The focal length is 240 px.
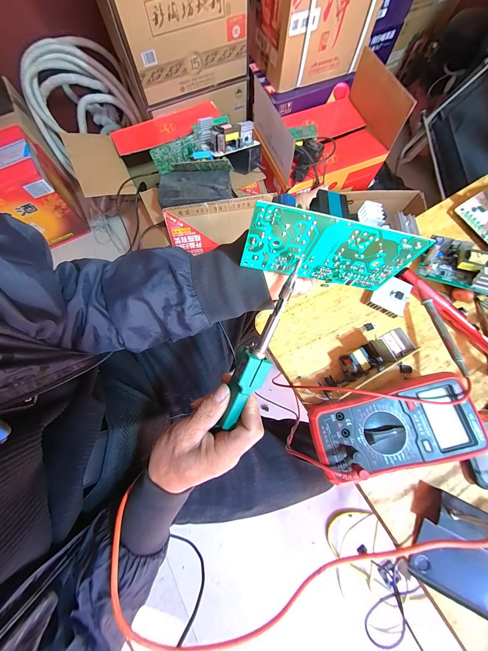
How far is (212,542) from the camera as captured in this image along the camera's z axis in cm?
72.9

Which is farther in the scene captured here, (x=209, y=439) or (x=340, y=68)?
(x=340, y=68)

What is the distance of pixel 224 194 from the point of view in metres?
0.61

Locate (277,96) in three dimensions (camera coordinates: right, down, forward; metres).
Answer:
(0.111, -0.763, 0.788)

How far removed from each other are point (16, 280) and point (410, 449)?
423 mm

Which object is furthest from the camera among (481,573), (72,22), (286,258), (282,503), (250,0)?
(72,22)

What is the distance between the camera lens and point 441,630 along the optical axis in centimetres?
52.4

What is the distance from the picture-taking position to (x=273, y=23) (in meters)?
0.69

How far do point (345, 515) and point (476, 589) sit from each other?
59.9 centimetres

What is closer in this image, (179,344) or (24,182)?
(179,344)

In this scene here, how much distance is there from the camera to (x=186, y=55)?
2.367 feet

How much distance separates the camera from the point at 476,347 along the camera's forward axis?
1.103 ft

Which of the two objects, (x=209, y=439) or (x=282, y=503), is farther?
(x=282, y=503)

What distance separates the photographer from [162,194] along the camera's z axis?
62.9cm

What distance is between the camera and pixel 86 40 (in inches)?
33.70

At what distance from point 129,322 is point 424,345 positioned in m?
0.39

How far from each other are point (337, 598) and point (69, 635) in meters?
0.88

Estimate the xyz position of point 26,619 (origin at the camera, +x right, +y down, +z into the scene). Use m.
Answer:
(-0.168, 0.226, 0.182)

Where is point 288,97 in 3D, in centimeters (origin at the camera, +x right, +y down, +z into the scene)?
(14.8, -76.1, 79.0)

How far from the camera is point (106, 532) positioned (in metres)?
0.24

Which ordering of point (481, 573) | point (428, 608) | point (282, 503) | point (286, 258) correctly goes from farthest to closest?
point (428, 608) > point (282, 503) > point (481, 573) > point (286, 258)

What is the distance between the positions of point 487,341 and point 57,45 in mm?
1491

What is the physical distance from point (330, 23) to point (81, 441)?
1.15 m
